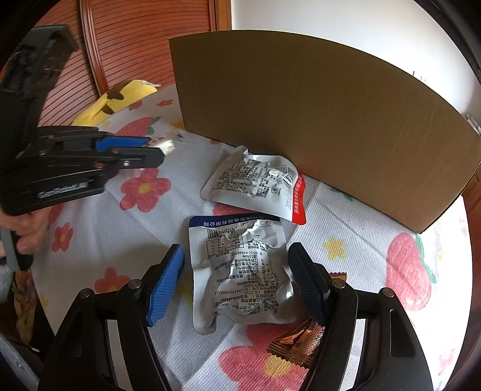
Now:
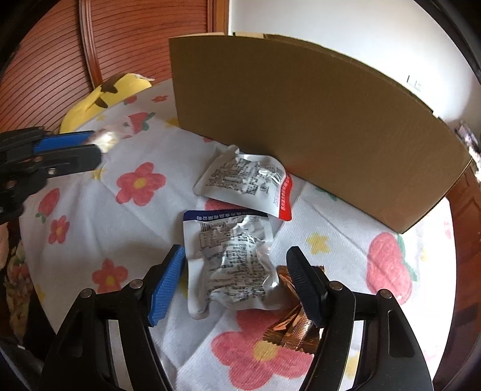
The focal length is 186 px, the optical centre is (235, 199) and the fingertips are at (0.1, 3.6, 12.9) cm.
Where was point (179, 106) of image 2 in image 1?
[183, 108]
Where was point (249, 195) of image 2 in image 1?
[259, 198]
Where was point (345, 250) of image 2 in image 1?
[363, 254]
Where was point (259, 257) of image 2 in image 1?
[271, 265]
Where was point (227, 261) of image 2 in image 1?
[236, 271]
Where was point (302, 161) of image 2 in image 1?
[314, 160]
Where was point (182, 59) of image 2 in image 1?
[183, 58]
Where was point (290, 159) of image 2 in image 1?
[301, 158]
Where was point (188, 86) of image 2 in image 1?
[192, 85]
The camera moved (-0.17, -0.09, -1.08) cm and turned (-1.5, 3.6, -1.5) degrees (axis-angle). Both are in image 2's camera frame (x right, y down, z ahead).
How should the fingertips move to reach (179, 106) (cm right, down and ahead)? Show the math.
In image 1: (183, 108)
Lens distortion: too large to triangulate
Estimated depth ≈ 19.6 cm
Right of the camera ≈ -6.8 cm
Down from the camera ≈ -11.1 cm
From the fingertips = (right, down, depth) − fingertips = (-6.8, -11.1, 19.6) − (0.1, 3.6, 12.9) = (-6.9, -14.7, 6.7) cm
Is that point where the fingertips would close? no
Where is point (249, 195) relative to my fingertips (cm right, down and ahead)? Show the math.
In image 1: (259, 198)
Lens distortion: small
With the camera's turn undone = (259, 198) rotated by (1.5, -3.6, 1.5) degrees = (247, 194)
Disparity in x = 247 − 249 = -2 px, too small to triangulate
Estimated depth ≈ 14.2 cm
Right of the camera = (x − centre x) × depth / focal length = (249 − 235) × 14.2 / 186 = 1.1 cm
Down from the camera = (y − centre y) × depth / focal length = (195 − 199) × 14.2 / 186 = -0.3 cm
From the fingertips = (right, down, depth) − fingertips = (1.1, -0.3, 14.2) − (0.1, 3.6, 12.9) = (1.0, -3.9, 1.3) cm
Is that point where the fingertips would close? no
